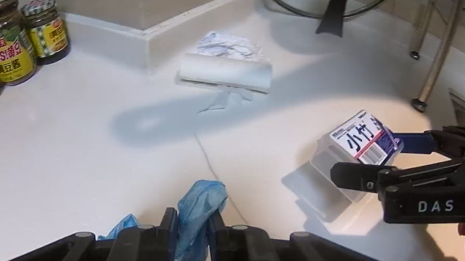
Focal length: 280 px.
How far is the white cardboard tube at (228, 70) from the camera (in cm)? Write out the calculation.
Actual span ≈ 11.0 cm
Opposite edges: (181, 63), (271, 78)
Apparent span = √((271 - 181)² + (78 - 63)²) = 91 px
Distance from the camera = focal length · actual span / apparent span = 280 · 11.0 / 91 = 33.8 cm
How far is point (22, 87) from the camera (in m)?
0.36
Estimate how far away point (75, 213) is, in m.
0.22
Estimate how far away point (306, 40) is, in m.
0.46
